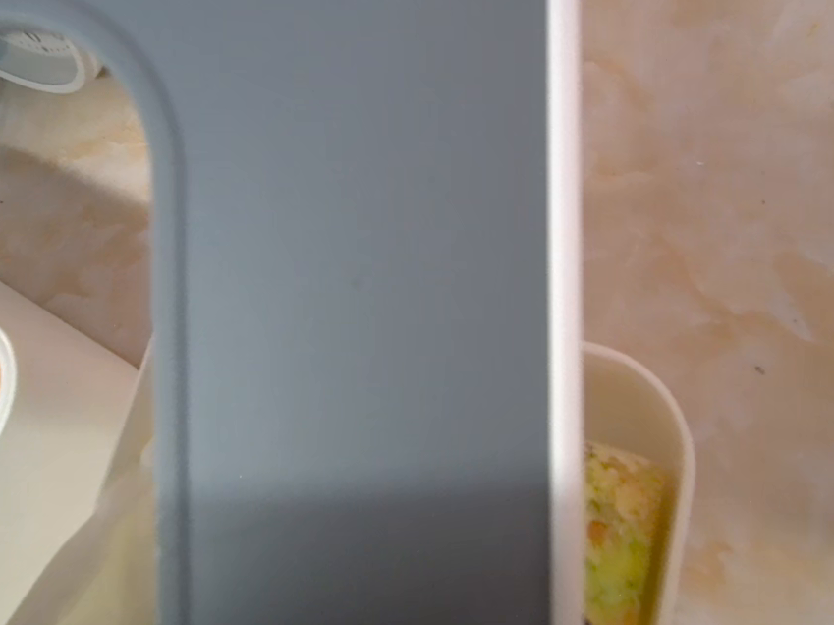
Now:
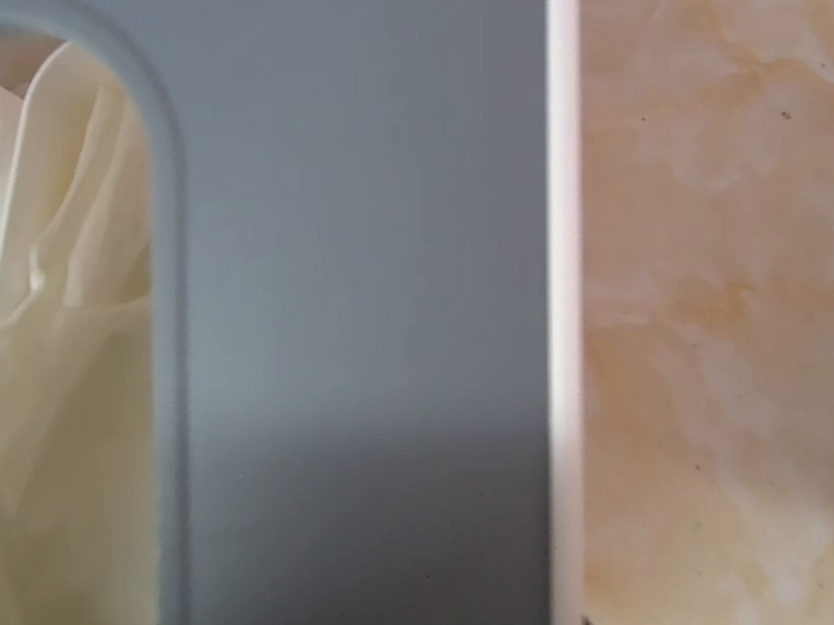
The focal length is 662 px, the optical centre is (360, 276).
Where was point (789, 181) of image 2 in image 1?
[765, 439]
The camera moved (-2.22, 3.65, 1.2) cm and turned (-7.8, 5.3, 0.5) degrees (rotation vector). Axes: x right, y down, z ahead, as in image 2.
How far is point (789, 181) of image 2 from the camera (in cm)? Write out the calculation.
Match in image 1: (765, 439)
Lens distortion: small, but non-square pixels can throw off triangulation
Estimated depth ≈ 16.8 cm
